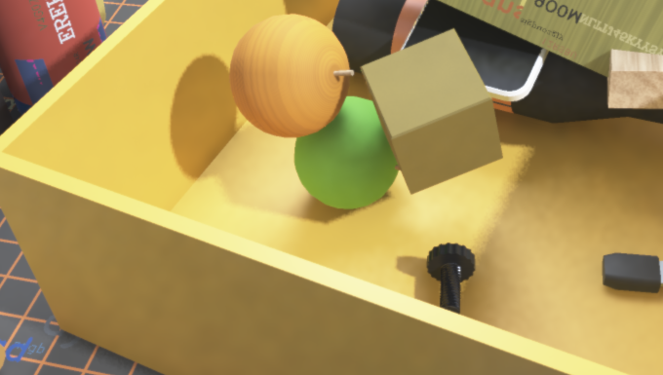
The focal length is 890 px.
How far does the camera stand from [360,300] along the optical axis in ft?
0.992

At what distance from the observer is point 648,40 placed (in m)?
0.443

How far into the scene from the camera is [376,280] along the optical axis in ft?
1.493

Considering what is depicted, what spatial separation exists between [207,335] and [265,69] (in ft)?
0.410

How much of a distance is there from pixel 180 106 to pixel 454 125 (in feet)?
0.525

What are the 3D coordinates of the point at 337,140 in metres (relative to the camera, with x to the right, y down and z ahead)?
(0.003, -0.024, 0.450)

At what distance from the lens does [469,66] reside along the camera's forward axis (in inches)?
15.86

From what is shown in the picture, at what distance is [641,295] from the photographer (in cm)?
43.6

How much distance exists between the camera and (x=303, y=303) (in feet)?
1.054

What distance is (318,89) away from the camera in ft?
1.370

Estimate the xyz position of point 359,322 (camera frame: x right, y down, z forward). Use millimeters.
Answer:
(10, 48, 312)

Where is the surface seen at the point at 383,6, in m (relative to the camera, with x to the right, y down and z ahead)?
(0.031, -0.107, 0.527)

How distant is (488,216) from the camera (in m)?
0.480

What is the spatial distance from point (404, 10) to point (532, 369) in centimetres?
29.0

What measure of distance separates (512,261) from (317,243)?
103mm

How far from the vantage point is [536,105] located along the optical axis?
50.1 centimetres
